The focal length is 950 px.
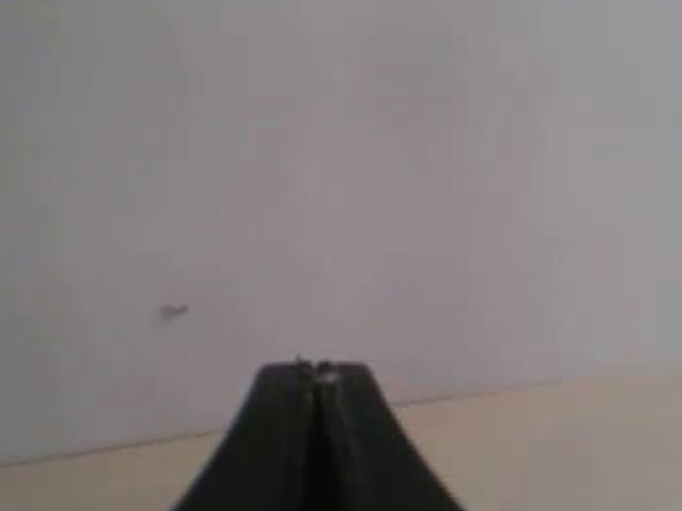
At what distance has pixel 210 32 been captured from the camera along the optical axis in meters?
0.715

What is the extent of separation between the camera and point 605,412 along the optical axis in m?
0.912

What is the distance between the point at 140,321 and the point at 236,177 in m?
0.146

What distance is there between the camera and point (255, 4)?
0.717 metres

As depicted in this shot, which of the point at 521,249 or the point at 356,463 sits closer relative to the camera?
the point at 356,463

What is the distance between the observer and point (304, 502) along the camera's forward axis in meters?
0.091

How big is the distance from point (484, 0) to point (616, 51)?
137mm

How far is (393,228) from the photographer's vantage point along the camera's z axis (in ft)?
2.737

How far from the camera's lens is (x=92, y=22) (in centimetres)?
68.5

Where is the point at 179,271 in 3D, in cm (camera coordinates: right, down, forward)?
(-13.4, 1.3, 79.1)

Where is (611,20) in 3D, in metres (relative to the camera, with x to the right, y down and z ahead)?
(0.231, -0.201, 0.816)

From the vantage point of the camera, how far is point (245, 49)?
0.729 m

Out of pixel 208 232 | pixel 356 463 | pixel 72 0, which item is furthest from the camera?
pixel 208 232

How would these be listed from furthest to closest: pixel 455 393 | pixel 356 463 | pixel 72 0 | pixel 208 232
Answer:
pixel 455 393 > pixel 208 232 > pixel 72 0 > pixel 356 463

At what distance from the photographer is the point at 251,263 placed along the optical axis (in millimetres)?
808

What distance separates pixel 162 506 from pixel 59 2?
0.395 m

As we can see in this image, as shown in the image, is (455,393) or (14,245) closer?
(14,245)

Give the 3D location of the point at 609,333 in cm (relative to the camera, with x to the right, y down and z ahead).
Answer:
(26.1, 7.5, 95.7)

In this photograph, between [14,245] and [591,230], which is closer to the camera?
[14,245]

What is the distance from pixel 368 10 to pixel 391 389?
35.4 centimetres

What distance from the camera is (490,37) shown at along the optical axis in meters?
0.789

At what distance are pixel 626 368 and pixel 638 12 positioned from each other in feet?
1.177
